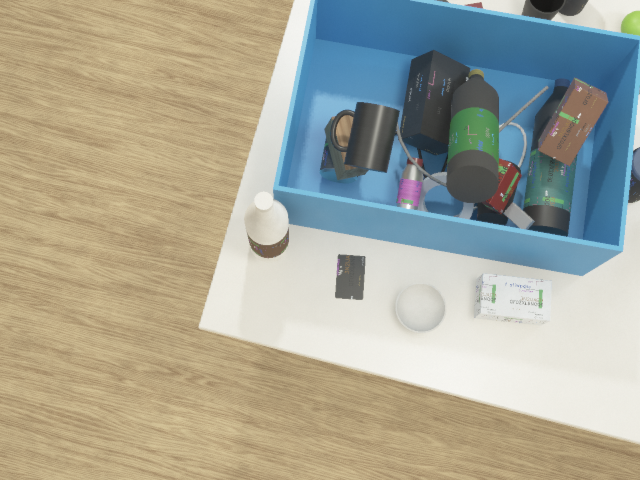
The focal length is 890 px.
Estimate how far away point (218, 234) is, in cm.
265.0
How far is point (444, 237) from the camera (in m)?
1.609
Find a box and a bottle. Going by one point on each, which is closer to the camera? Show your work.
Box: pixel (430, 101), depth ≈ 166.9 cm
Bottle: pixel (267, 228), depth ≈ 149.1 cm
Depths: 149.1 < 166.9
Closer: bottle
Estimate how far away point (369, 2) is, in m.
1.624
